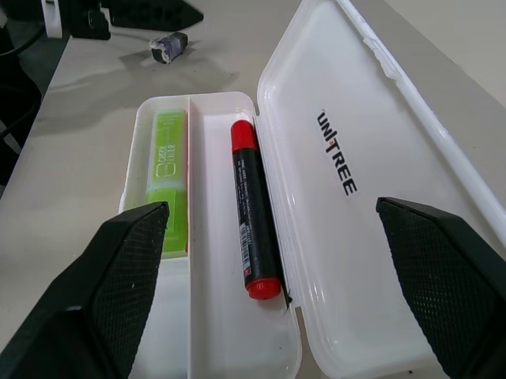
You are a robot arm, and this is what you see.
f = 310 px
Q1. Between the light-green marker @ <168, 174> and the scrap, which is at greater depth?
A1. The scrap.

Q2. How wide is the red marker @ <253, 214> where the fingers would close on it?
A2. Around 1.9 centimeters.

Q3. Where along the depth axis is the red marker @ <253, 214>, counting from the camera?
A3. Around 17.4 centimeters.

